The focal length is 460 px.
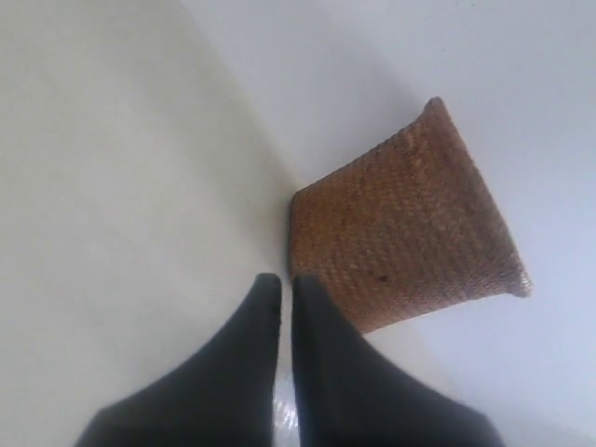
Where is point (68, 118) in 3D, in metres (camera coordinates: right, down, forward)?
(-0.162, -0.060, 0.328)

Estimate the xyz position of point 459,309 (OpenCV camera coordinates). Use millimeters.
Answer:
(291, 191, 822)

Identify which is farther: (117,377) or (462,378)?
(462,378)

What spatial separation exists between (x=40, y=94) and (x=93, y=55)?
0.084 meters

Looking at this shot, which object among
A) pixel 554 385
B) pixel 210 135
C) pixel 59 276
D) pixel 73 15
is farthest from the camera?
pixel 554 385

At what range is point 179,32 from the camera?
53.5cm

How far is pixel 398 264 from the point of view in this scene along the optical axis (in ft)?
1.450

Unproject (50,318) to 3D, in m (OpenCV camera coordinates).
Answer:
(-0.136, 0.064, 0.256)

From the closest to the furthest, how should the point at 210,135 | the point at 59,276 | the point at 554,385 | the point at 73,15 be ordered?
1. the point at 59,276
2. the point at 73,15
3. the point at 210,135
4. the point at 554,385

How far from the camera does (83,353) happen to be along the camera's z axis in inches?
10.40

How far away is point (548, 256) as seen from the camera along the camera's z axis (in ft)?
2.376

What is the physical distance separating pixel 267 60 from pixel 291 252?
0.237 meters

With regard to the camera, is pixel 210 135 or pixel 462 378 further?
pixel 462 378

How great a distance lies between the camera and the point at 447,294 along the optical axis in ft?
1.494

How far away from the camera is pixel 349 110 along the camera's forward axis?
58.7 centimetres

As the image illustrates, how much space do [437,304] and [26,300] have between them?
369mm

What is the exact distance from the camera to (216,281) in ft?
1.302

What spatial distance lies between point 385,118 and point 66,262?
1.390ft

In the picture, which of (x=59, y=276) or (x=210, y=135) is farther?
(x=210, y=135)

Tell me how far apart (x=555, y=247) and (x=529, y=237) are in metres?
0.049

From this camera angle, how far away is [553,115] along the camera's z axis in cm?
57.8

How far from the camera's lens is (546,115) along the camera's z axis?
577 mm

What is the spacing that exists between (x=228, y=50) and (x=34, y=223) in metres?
0.360
